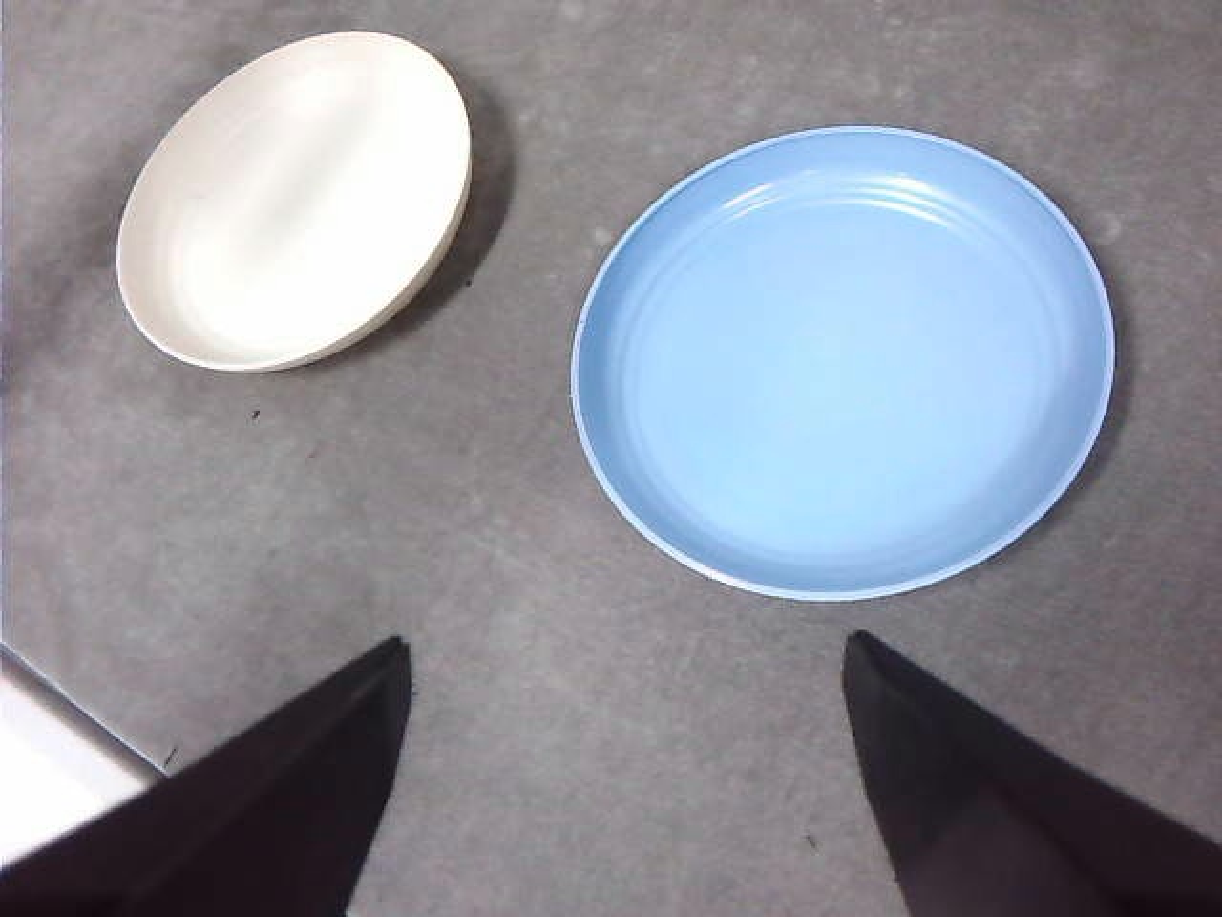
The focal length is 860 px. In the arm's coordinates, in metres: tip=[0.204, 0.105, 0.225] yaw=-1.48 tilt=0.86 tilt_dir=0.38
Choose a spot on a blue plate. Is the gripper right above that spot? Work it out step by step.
Blue plate: pixel (844, 360)
Where the gripper would land: (806, 787)
Offset right in the picture ≈ 0.030 m
Offset up in the picture ≈ 0.159 m
Picture right, in the arm's axes = (cos(yaw), sin(yaw)) = (cos(-1.48), sin(-1.48)) = (0.091, -0.996)
Picture up, in the arm's axes = (-sin(yaw), cos(yaw)) = (0.996, 0.091)
Move = offset right * picture right + offset up * picture up = 0.030 * (0.091, -0.996) + 0.159 * (0.996, 0.091) = (0.161, -0.015) m
Goal = tip + move = (0.204, 0.105) + (0.161, -0.015) = (0.365, 0.090) m
Distance to move = sqrt(0.161^2 + (-0.015)^2) = 0.162 m
Lined up (within 0.02 m)? 0.162 >= 0.02, so no
